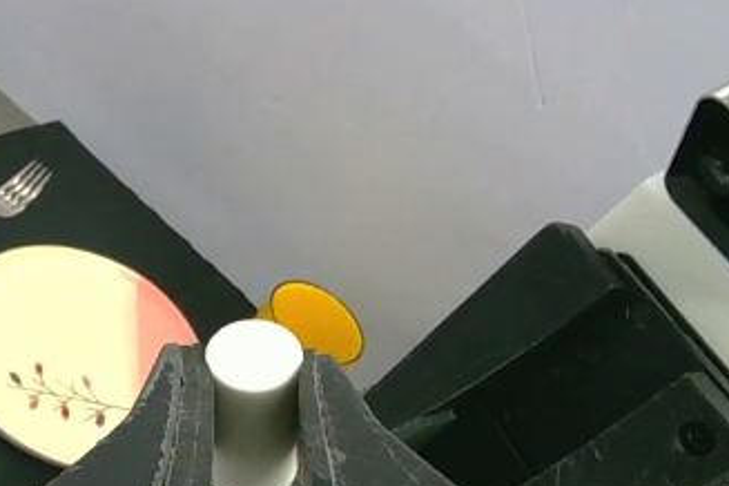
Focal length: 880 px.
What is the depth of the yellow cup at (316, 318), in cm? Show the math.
Physical span ~ 8.7 cm
Endpoints: (272, 291), (362, 346)
Apparent span = sqrt((362 - 272)**2 + (346 - 291)**2) = 105 px
Distance = focal length * physical span / apparent span = 880 * 8.7 / 105 = 72.9 cm
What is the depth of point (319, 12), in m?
0.736
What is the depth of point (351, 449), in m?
0.099
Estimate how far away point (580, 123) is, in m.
0.674
